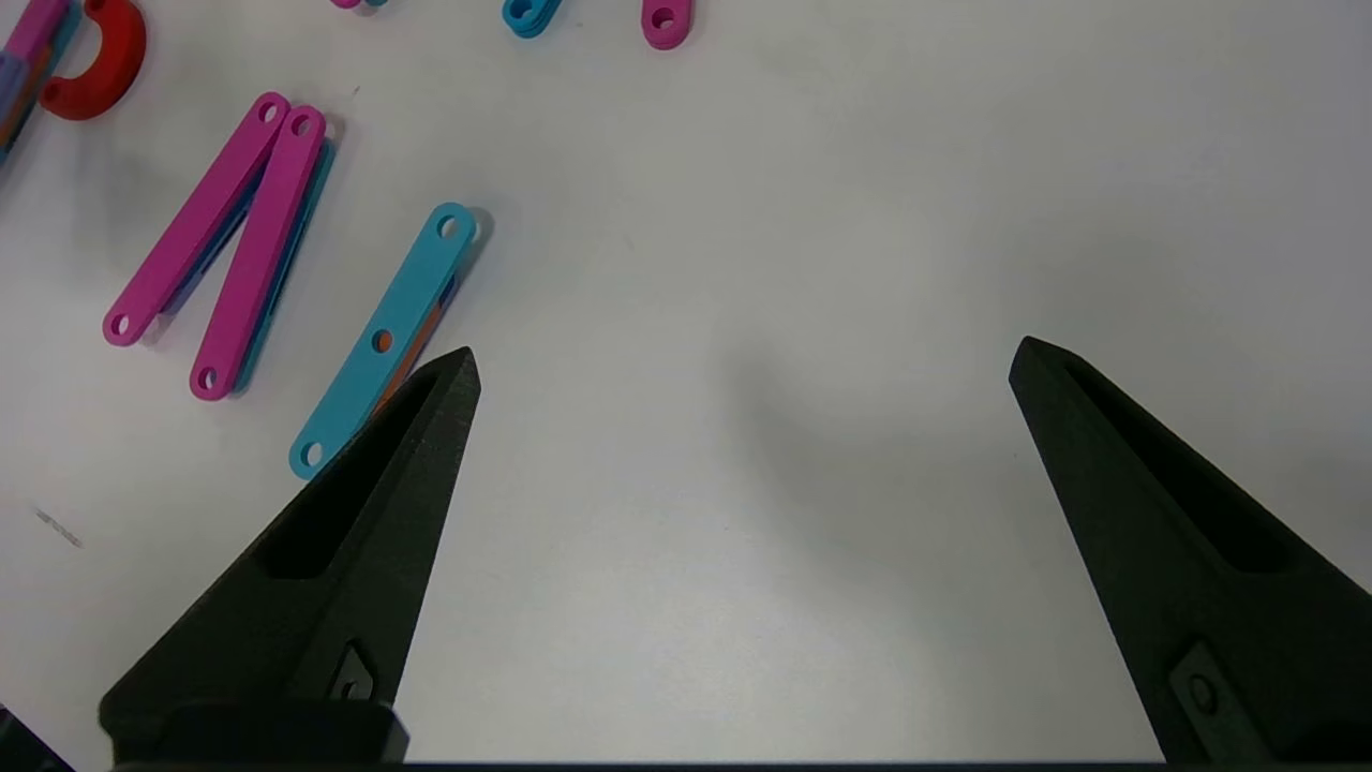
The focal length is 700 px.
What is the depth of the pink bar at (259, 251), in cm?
28.9
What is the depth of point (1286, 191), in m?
0.207
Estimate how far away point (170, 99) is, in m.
0.330
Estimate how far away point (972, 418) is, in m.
0.217
